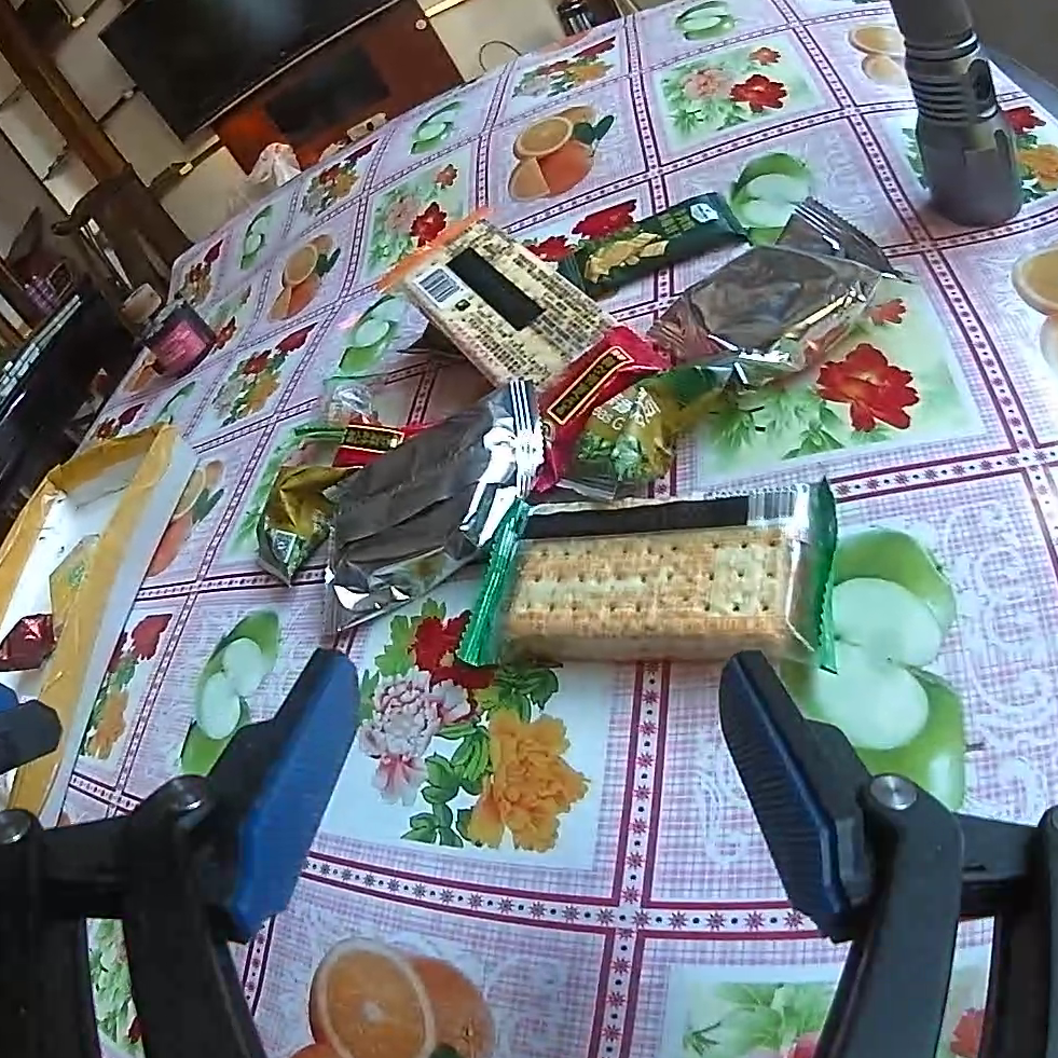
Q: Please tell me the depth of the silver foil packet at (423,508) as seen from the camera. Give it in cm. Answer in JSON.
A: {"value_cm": 23.7}
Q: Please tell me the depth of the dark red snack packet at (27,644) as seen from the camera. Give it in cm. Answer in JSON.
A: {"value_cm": 33.0}
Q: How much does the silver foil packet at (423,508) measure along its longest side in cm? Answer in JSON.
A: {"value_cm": 9.4}
